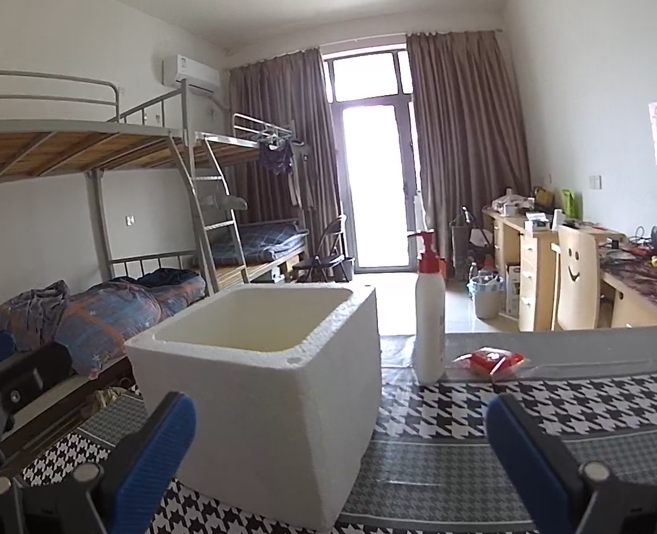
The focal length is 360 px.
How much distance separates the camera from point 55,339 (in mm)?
1158

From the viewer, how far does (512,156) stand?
330.5cm

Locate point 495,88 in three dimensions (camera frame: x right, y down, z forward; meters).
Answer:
(1.759, -1.955, 3.204)

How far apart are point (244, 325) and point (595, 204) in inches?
92.10

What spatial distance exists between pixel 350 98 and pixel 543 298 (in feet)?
10.382

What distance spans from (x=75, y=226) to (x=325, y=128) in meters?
2.738

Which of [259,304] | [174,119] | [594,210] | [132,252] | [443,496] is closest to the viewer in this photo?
[443,496]

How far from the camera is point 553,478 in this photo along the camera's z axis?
0.058 m

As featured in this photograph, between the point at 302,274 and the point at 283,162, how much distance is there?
124.0 centimetres

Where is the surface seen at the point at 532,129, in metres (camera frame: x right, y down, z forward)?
(1.977, -1.391, 2.916)

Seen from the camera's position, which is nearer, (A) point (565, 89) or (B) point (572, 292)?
(B) point (572, 292)

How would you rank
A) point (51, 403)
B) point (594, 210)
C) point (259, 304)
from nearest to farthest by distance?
point (259, 304), point (51, 403), point (594, 210)

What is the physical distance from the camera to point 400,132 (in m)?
3.763

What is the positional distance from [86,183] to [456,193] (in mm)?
3453

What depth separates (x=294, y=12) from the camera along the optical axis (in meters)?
3.212

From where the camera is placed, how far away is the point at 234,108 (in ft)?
13.229

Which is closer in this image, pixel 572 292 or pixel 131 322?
pixel 572 292

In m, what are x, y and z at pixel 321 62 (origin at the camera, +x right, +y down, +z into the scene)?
(-0.097, -2.366, 3.649)

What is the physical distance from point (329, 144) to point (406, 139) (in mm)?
855

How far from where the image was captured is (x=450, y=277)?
348.2cm

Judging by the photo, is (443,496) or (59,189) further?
(59,189)

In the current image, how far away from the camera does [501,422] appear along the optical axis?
8.6 centimetres

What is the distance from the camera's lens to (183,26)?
120.92 inches
